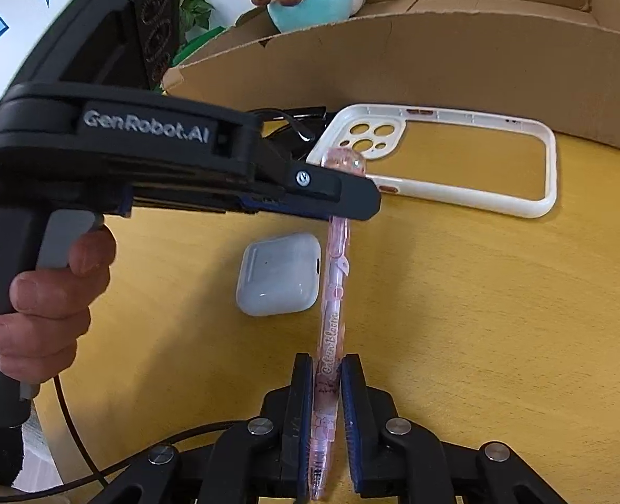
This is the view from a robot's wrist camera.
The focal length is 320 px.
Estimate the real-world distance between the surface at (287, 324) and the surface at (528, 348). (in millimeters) 113 mm
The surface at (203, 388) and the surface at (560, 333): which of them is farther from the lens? The surface at (203, 388)
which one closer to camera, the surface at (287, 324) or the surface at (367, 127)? The surface at (287, 324)
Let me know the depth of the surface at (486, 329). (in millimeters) 115 mm
